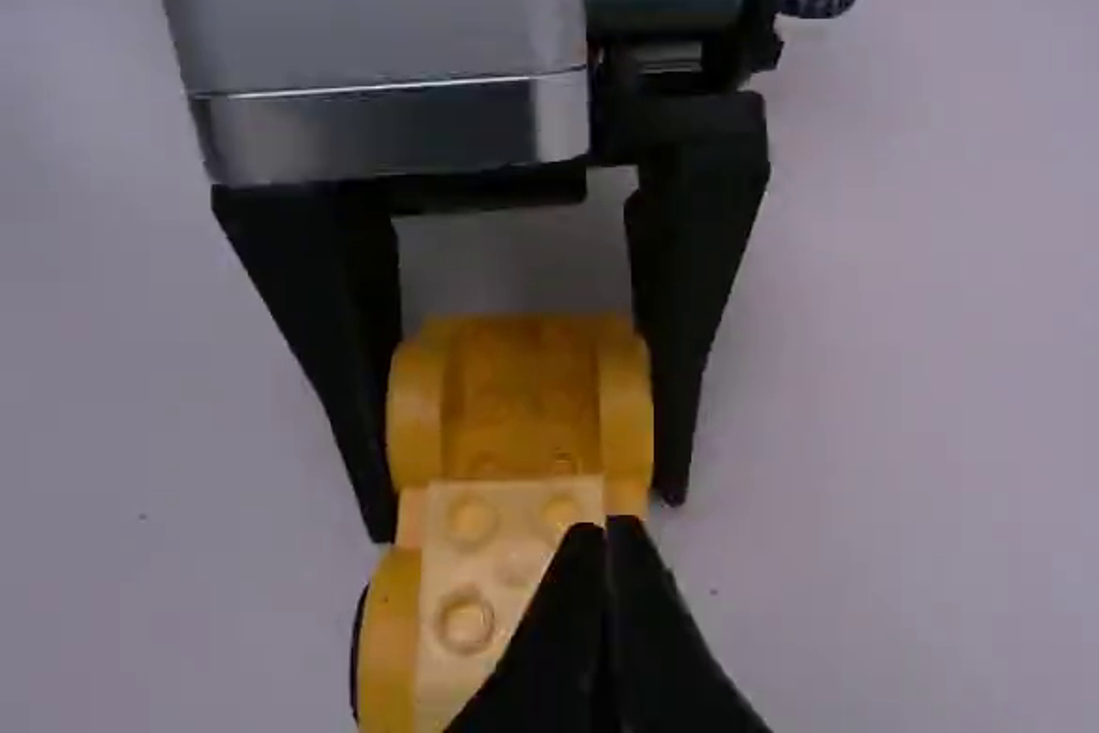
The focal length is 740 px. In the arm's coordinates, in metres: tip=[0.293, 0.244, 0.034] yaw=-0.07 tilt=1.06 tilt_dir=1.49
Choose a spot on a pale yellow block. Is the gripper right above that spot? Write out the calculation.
Pale yellow block: pixel (472, 585)
Going straight down, the gripper lands at: (605, 655)
Gap right in the image ≈ -0.024 m
Gap up in the image ≈ 0.007 m
Image right, in the arm's axes = (cos(yaw), sin(yaw)) = (cos(-0.07), sin(-0.07)) = (0.998, -0.070)
Image up, in the arm's axes = (-sin(yaw), cos(yaw)) = (0.070, 0.998)
Move = gap right × image right + gap up × image up = -0.024 × (0.998, -0.070) + 0.007 × (0.070, 0.998) = (-0.023, 0.009) m
Goal = tip + move = (0.293, 0.244) + (-0.023, 0.009) = (0.270, 0.253) m
Distance to move = √((-0.023)² + 0.009²) = 0.025 m
Lined up (within 0.02 m)? 0.025 ≥ 0.02, so no
